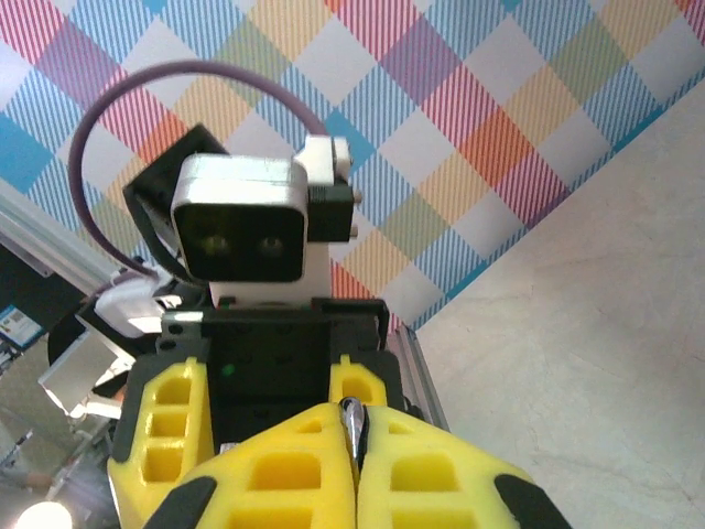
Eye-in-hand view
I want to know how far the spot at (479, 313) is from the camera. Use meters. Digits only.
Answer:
0.615
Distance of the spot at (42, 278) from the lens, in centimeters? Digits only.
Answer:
79.8
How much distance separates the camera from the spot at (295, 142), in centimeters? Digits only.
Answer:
65.9
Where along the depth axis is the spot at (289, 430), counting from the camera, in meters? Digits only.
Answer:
0.078
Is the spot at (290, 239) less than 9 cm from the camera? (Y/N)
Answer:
N
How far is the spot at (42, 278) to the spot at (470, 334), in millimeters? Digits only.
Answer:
768
